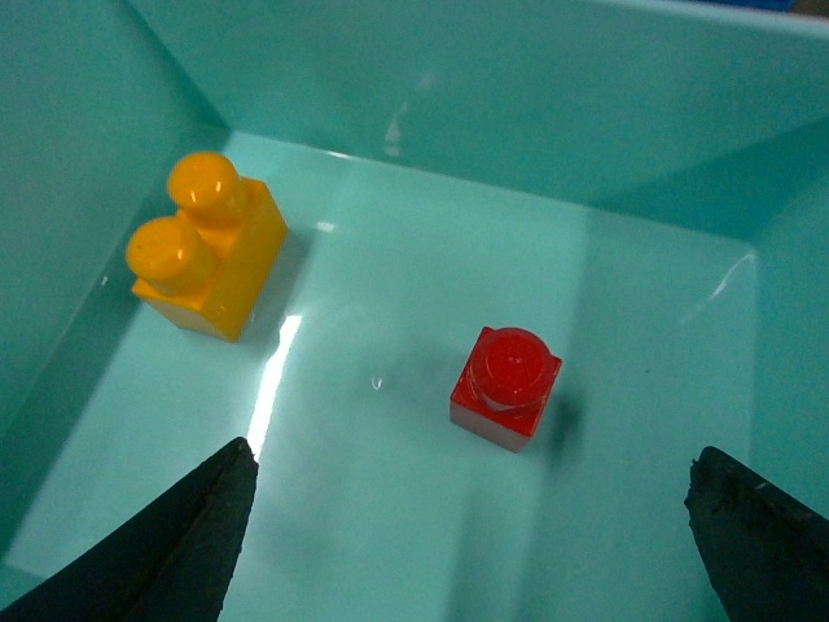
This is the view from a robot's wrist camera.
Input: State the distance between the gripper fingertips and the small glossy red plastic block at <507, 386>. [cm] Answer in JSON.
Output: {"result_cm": 6.4}
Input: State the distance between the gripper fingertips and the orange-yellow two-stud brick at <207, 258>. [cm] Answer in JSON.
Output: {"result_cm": 13.9}
